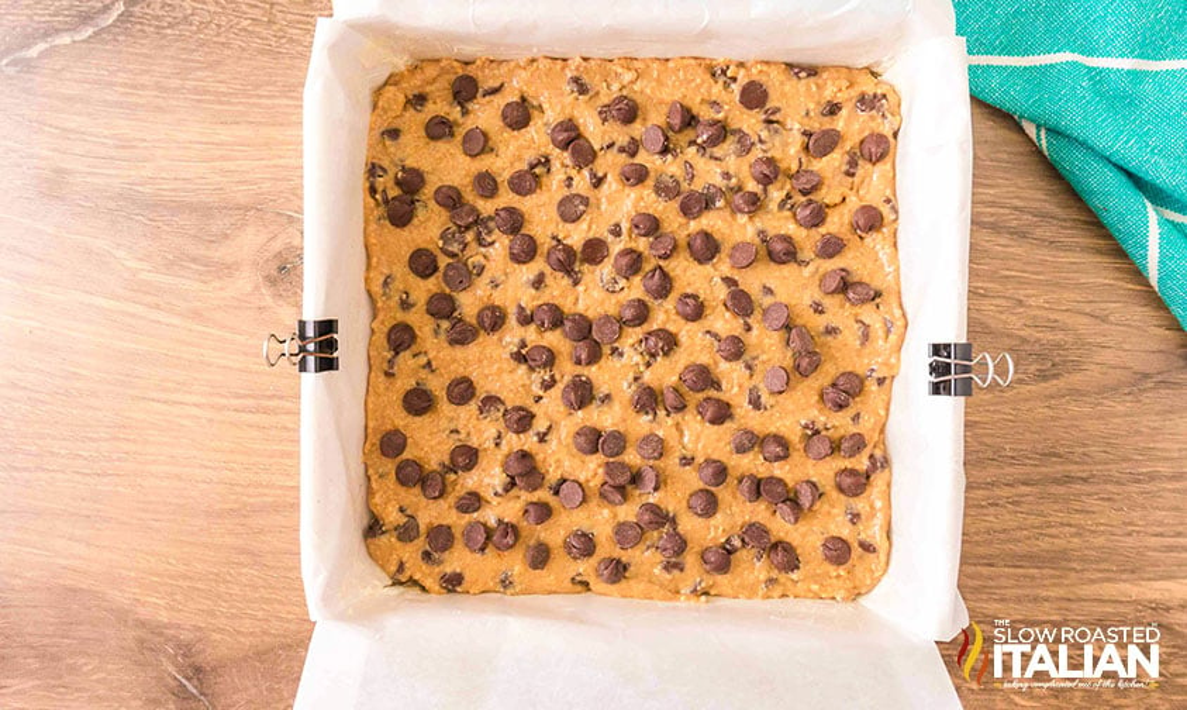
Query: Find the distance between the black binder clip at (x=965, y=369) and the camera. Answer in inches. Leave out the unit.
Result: 14.6
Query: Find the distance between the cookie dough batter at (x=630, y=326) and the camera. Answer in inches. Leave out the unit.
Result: 15.8
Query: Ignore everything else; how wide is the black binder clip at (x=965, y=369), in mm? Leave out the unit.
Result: 19
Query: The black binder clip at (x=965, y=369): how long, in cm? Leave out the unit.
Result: 3.0
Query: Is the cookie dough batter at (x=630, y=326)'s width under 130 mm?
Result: No
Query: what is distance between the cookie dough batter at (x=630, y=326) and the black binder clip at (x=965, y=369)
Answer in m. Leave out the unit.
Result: 0.124
